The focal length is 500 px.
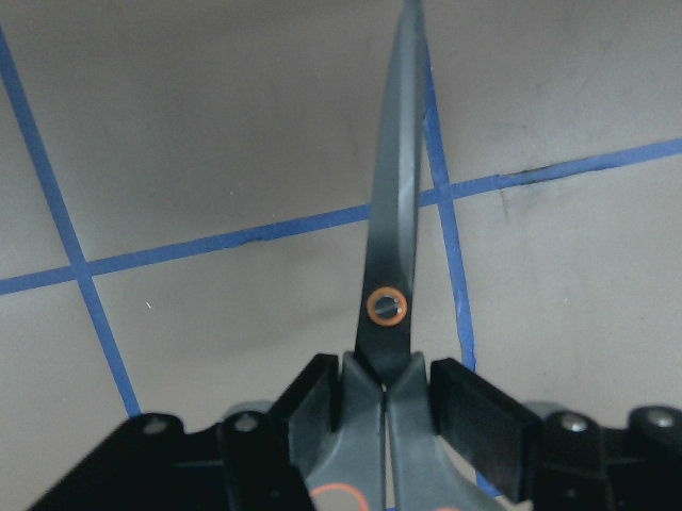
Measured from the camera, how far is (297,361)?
34.4 cm

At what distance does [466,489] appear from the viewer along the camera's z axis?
0.126 metres

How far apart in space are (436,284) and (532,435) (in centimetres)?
23.3

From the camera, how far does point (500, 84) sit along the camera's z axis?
11.95 inches

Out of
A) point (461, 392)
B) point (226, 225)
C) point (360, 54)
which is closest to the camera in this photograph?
point (461, 392)

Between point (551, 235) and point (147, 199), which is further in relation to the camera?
point (551, 235)

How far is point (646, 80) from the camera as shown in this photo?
0.308m

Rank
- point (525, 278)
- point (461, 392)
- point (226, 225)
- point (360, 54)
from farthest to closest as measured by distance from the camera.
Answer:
point (525, 278) > point (226, 225) > point (360, 54) > point (461, 392)

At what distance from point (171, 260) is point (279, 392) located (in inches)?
4.62

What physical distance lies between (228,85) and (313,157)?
0.065m

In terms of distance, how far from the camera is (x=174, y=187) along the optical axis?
30.8 cm

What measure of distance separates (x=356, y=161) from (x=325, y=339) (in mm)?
122

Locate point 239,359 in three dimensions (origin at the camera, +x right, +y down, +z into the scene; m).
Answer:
(-0.076, 0.072, 0.341)

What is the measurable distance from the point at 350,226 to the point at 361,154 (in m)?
0.046

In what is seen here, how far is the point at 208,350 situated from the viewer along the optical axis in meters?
0.338

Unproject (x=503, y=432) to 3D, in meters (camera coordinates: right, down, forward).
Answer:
(0.034, 0.039, 0.110)

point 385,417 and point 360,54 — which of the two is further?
point 360,54

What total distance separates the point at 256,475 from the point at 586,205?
0.303m

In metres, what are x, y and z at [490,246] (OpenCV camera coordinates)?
(0.093, -0.005, 0.330)

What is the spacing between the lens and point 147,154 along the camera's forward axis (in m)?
0.302

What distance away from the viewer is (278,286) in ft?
1.079

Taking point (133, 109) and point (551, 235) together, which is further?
point (551, 235)

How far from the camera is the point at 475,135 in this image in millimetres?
311
